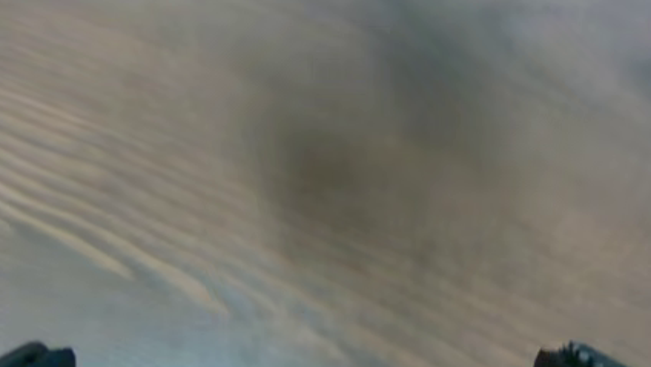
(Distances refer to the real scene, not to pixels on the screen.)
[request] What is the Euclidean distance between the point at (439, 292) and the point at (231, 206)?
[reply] 5.3 inches
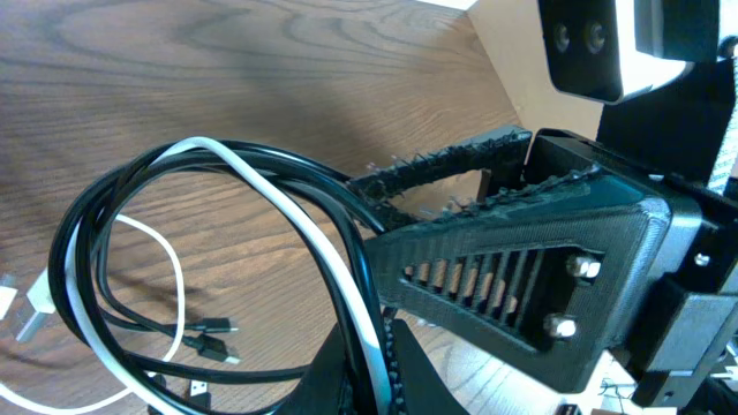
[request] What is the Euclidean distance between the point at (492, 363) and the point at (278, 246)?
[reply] 13.5 inches
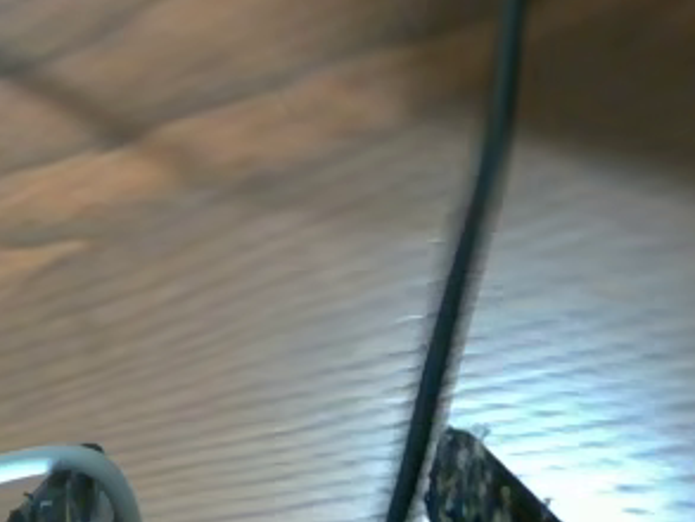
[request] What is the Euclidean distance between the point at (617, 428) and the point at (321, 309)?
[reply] 2.5 inches
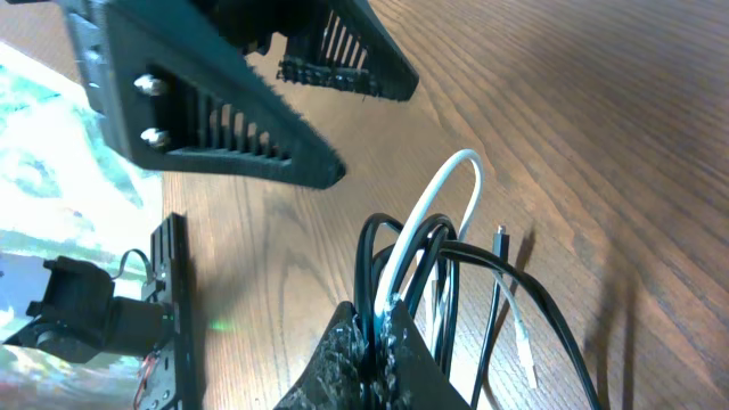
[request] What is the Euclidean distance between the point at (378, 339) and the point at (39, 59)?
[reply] 37.4 inches
